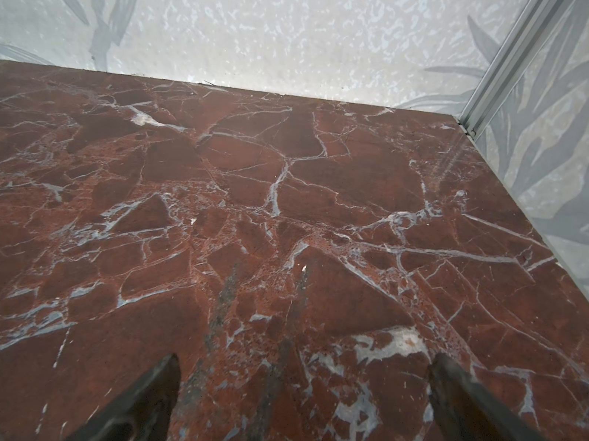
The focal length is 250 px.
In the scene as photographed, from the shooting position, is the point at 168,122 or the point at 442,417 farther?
the point at 168,122

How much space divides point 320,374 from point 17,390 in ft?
0.541

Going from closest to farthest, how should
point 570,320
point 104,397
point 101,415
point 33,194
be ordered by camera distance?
point 101,415 → point 104,397 → point 570,320 → point 33,194

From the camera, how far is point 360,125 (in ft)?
1.133

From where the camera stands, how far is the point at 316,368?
0.155 metres

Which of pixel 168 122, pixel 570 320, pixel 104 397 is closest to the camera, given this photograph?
pixel 104 397

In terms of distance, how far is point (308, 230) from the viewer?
0.729 ft

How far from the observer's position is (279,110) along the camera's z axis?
1.135 ft

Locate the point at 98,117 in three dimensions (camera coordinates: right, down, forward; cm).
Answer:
(-22.4, -11.1, 29.3)

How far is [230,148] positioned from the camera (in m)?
0.283

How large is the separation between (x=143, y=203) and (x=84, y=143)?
11.2 cm

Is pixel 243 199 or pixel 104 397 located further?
pixel 243 199

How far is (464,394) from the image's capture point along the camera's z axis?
0.232 ft

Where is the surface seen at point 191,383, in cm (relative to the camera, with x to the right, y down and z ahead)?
(-5.9, 8.8, 14.5)

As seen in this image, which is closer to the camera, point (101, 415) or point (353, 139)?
point (101, 415)

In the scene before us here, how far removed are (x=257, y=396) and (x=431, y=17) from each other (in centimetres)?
46.4

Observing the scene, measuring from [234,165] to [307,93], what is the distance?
0.221 metres

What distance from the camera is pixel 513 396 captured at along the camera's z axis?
156mm

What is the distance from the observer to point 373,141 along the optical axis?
32.3 cm

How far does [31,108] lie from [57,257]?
0.218 metres

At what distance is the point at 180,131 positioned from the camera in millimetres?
292

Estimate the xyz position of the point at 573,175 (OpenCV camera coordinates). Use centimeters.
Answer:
(33.3, -5.0, 28.7)

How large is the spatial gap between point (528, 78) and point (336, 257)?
1.306 feet
